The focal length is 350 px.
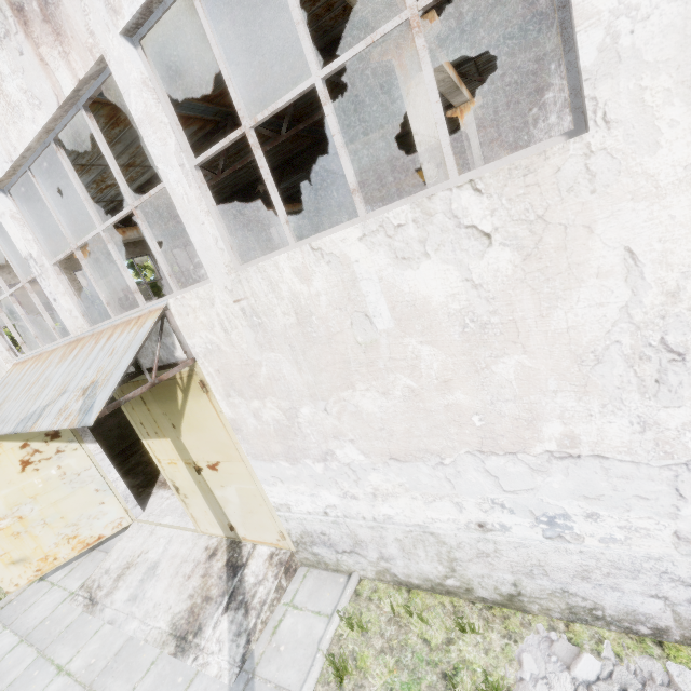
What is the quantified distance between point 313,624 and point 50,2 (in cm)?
877

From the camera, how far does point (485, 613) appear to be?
15.6 ft

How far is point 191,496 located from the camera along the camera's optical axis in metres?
7.25

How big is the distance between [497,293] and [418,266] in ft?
2.47

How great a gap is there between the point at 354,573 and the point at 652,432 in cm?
491

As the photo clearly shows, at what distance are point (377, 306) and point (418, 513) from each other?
295cm

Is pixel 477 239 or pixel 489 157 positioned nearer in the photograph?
pixel 477 239

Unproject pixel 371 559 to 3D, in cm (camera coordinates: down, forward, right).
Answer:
(344, 555, 42)

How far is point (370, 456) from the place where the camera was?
4.61 meters

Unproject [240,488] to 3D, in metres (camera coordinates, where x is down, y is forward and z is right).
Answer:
(2.61, 6.31, -1.92)

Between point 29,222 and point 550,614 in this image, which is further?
point 29,222

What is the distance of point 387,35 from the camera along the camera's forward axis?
2.83 m

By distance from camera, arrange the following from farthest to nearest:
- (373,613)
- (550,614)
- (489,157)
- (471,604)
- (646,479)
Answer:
(489,157) > (373,613) > (471,604) > (550,614) > (646,479)

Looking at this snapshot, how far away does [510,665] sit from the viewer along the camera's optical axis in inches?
164

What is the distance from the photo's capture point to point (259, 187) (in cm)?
1162

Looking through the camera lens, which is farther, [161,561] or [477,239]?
[161,561]

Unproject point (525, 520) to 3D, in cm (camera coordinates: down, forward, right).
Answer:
(203, 400, 208)

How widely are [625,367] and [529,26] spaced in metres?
15.6

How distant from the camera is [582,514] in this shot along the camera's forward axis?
12.0ft

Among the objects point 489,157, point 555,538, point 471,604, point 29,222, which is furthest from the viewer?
point 489,157

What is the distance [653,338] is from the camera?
2758mm

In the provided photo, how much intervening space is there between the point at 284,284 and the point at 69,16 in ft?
12.1

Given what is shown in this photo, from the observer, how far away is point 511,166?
2.68 meters
